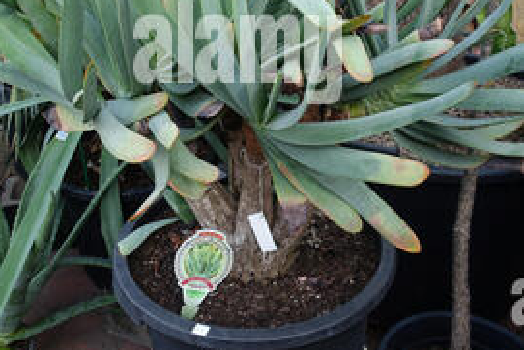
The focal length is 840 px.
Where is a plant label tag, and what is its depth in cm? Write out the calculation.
Pixel: (202, 267)
Endpoints: (184, 318), (215, 231)
Span in the image = sqrt((215 - 184)^2 + (318 - 231)^2) = 92 px
Actual span: about 14.5 cm
Depth = focal length * actual span / span in the image = 840 * 14.5 / 92 = 132.4 cm
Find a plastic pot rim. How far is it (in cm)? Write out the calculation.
Pixel: (252, 335)
Endpoints: (128, 314), (374, 308)
Span in the image = sqrt((374 - 128)^2 + (314 - 308)^2) = 246 px
Actual span: about 35.6 cm
Depth = focal length * actual span / span in the image = 840 * 35.6 / 246 = 121.6 cm
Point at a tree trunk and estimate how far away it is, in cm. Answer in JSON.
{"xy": [461, 296], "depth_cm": 136.4}
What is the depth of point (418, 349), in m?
1.54
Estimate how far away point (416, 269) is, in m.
1.68
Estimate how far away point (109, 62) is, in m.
1.13
